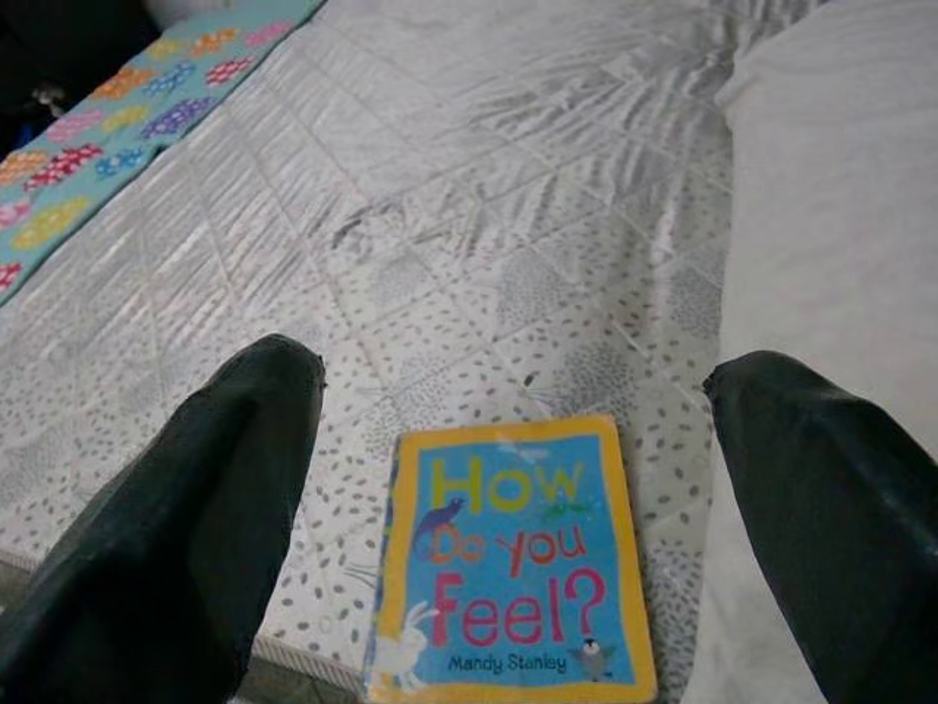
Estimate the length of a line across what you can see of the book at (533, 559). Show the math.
True size ≈ 16.7 cm
Opposite edges: (383, 559), (636, 559)
Size in pixels = 636 − 383 = 253 px
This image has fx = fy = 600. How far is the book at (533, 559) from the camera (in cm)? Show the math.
Depth = focal length × true size / size in pixels = 600 × 16.7 / 253 = 39.6 cm
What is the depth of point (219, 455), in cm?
6.6
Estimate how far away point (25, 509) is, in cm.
55.8
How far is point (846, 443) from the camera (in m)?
0.070
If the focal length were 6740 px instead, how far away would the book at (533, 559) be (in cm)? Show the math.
Depth = focal length × true size / size in pixels = 6740 × 16.7 / 253 = 444.9 cm
